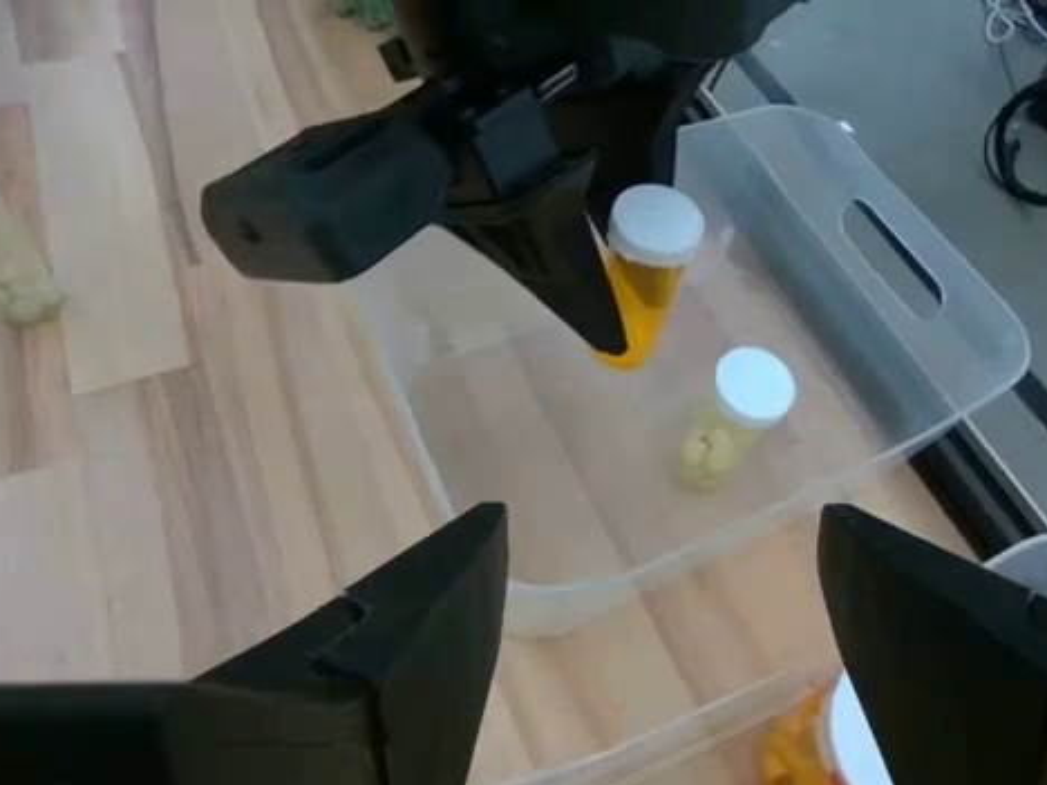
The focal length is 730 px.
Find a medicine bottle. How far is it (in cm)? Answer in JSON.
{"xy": [656, 220], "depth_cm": 20.8}
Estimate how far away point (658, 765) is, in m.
0.228
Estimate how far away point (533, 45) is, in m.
0.170
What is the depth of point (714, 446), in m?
0.256
